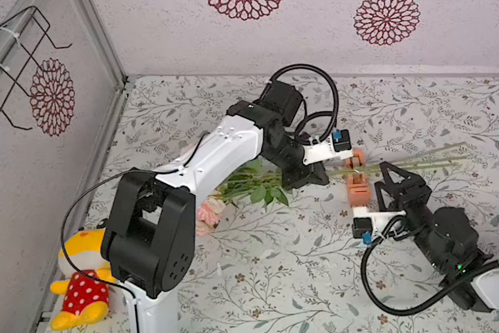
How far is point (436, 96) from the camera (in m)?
1.203
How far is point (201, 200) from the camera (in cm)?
56.3
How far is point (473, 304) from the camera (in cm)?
66.7
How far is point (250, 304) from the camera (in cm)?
85.5
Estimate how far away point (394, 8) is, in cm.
112.7
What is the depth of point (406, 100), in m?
1.193
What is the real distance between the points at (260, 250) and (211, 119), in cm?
38.8
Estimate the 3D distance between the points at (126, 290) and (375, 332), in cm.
47.9
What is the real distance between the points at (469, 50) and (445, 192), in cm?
43.3
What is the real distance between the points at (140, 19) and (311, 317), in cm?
81.3
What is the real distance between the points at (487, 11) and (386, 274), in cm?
69.6
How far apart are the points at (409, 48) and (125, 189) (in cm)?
90.8
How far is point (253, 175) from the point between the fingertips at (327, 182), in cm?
14.8
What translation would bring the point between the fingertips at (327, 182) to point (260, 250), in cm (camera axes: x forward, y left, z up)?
3.8, 13.8, -14.7
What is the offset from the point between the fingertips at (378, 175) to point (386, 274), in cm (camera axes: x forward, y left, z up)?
3.5, -2.1, -20.2
